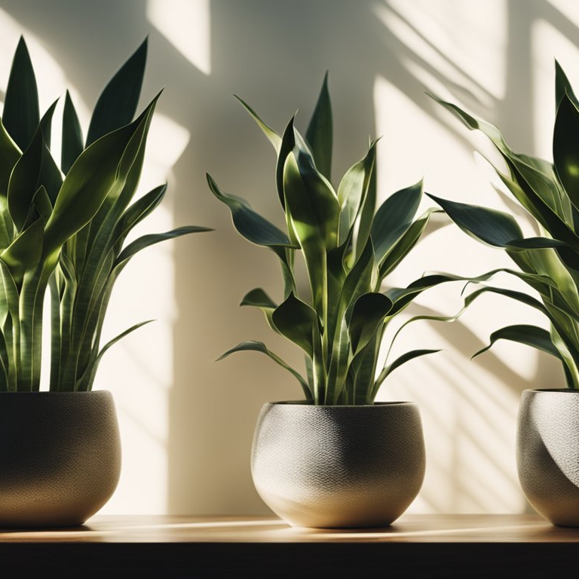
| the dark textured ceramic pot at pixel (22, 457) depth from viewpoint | 106 centimeters |
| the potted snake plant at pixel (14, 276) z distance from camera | 108 centimeters |
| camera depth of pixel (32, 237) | 104 centimeters |
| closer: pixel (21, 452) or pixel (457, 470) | pixel (21, 452) |
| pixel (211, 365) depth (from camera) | 126 centimeters |
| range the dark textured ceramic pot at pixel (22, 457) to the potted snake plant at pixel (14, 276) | 16 centimeters |
